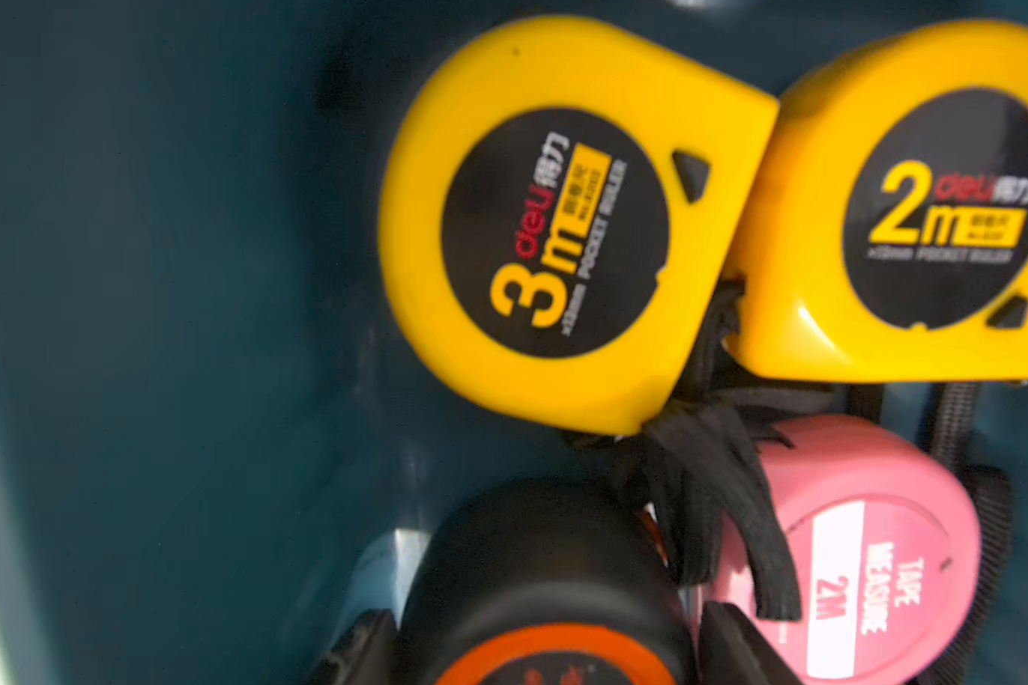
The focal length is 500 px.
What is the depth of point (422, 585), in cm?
8.7
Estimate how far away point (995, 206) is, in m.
0.079
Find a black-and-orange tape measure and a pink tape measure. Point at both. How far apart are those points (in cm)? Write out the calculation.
Black-and-orange tape measure: pixel (539, 558), depth ≈ 8.1 cm
Pink tape measure: pixel (882, 573), depth ≈ 10.1 cm
Difference across the image ≈ 7.0 cm
Depth difference = 10.1 − 8.1 = 2.0 cm
Straight-line distance = √(difference across the image² + depth difference²) = √(7.0² + 2.0²) = 7.3 cm
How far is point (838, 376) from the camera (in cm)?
8.1
